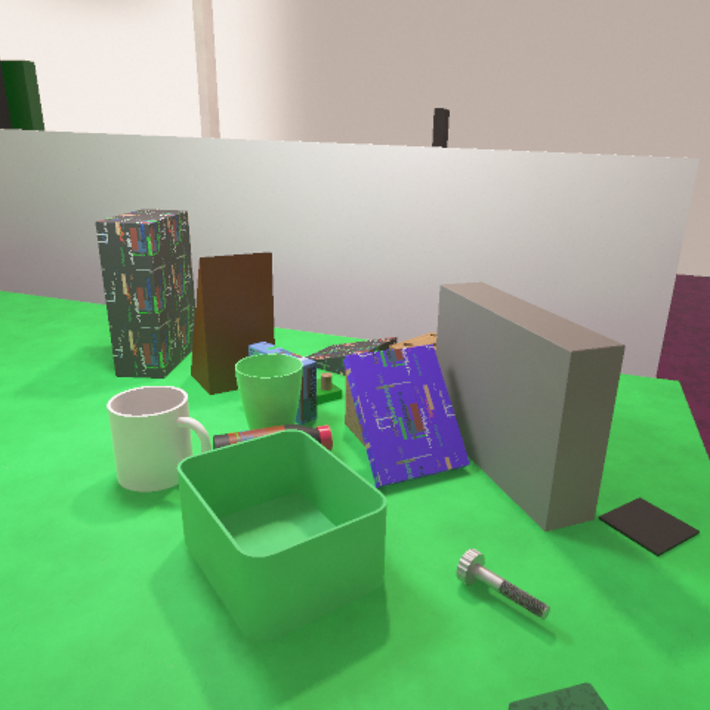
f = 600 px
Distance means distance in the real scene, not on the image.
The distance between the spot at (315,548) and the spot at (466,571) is 13.4 centimetres.
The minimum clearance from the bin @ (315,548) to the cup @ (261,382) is 9.5 centimetres.
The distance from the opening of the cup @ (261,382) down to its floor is 8.9 centimetres.
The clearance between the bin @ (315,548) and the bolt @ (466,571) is 6.0 centimetres.
